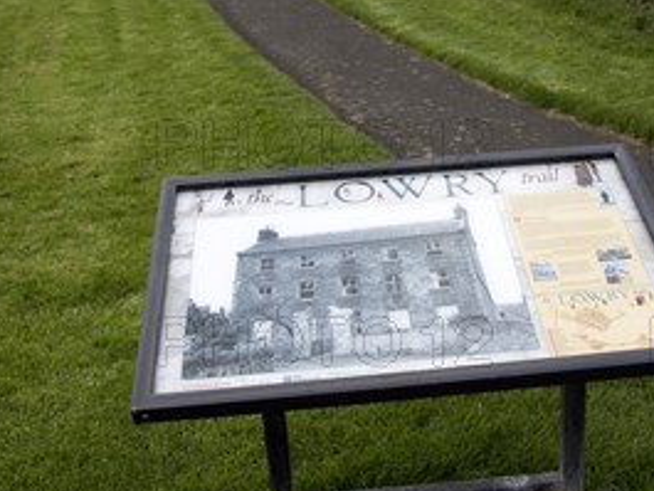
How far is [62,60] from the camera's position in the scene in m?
12.1

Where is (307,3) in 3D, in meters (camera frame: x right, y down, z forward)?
(-0.25, -3.12, 14.27)

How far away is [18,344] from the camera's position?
19.3 feet

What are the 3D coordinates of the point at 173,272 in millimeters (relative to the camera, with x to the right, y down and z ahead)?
(-523, 92, 3858)

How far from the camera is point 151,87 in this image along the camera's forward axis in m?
10.6

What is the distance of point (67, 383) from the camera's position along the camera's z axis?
5465mm

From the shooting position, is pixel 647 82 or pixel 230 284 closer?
pixel 230 284

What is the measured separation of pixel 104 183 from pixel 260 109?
73.9 inches

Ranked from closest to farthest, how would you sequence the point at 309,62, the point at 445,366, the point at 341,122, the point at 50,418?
the point at 445,366 → the point at 50,418 → the point at 341,122 → the point at 309,62

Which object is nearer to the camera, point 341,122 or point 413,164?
point 413,164

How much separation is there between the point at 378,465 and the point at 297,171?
130 centimetres

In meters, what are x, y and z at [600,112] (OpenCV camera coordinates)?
(2.17, -1.05, 8.63)

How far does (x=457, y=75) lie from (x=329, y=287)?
710 centimetres

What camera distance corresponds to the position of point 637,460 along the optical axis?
14.6 ft

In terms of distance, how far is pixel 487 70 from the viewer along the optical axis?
10.2 meters

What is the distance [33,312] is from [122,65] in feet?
19.3

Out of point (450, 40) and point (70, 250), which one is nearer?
point (70, 250)

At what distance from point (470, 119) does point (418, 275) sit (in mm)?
5571

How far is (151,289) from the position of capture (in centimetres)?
372

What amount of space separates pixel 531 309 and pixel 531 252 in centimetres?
29

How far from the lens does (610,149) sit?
419 cm

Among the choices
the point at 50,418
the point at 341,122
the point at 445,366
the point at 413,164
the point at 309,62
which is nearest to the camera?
the point at 445,366

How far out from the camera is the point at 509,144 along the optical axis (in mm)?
8509
